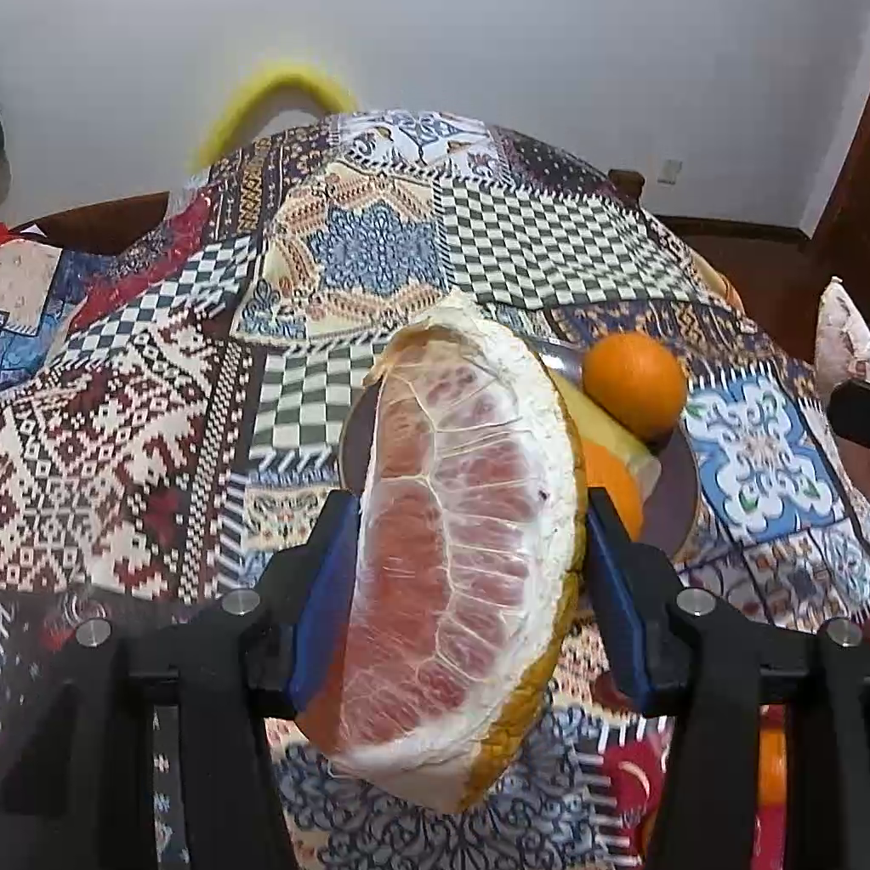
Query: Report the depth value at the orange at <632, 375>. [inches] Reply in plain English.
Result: Roughly 10.4 inches from the viewpoint.
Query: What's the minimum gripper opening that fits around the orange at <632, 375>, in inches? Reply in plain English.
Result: Maybe 2.4 inches.
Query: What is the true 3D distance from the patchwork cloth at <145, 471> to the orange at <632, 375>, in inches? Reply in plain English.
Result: My estimate is 10.0 inches.
